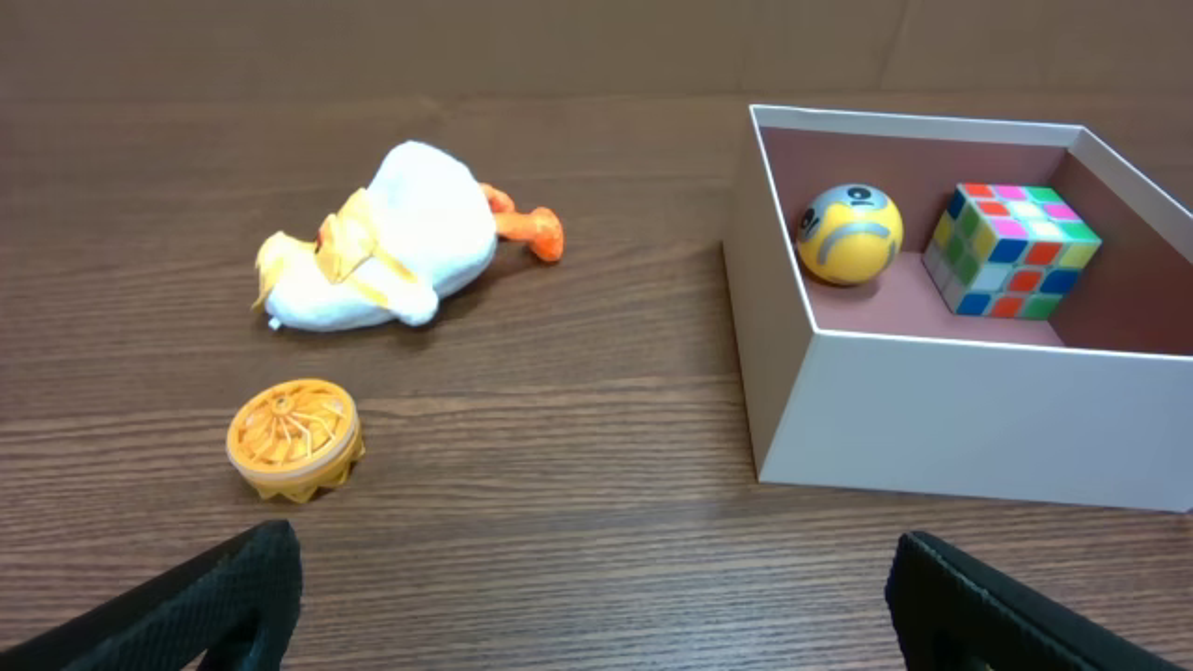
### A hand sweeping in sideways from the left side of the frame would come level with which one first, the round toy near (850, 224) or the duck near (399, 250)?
the duck

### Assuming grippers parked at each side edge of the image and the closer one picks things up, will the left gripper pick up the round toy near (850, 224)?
no

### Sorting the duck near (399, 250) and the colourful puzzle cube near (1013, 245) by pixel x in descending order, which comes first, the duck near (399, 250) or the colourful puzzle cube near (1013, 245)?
the colourful puzzle cube

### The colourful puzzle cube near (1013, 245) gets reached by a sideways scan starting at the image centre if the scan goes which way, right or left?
right

